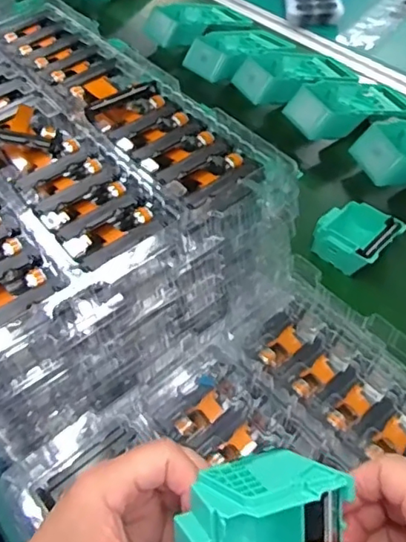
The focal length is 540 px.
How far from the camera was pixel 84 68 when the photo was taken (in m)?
0.498

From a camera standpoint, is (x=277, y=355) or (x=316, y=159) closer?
(x=277, y=355)

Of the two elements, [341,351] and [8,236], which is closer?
[8,236]

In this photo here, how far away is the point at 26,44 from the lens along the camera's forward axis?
1.736 feet

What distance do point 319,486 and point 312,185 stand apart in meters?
0.513

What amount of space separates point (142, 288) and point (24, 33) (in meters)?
0.340

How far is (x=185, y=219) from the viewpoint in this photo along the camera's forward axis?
0.373 meters

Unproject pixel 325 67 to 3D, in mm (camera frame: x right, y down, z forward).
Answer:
(196, -326, 861)

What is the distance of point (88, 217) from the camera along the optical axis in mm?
376

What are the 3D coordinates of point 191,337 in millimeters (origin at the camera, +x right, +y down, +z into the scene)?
(-9, 51, 421)

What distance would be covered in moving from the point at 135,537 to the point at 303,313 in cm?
21.2

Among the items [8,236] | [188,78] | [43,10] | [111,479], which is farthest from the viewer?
[188,78]

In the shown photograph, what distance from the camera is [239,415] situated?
1.293 ft

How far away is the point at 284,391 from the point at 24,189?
9.52 inches

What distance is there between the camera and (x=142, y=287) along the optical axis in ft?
1.214

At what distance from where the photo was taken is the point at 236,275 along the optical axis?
417mm

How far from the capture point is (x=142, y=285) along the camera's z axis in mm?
370

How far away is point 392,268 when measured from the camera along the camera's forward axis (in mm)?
611

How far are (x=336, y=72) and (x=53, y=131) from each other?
0.570 meters

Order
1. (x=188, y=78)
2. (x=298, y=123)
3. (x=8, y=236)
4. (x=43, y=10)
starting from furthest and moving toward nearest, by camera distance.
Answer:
1. (x=188, y=78)
2. (x=298, y=123)
3. (x=43, y=10)
4. (x=8, y=236)

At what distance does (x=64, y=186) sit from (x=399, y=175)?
0.438 m

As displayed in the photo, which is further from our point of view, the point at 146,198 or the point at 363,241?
the point at 363,241

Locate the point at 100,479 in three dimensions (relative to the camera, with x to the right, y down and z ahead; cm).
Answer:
(-5.0, 10.2, 27.1)
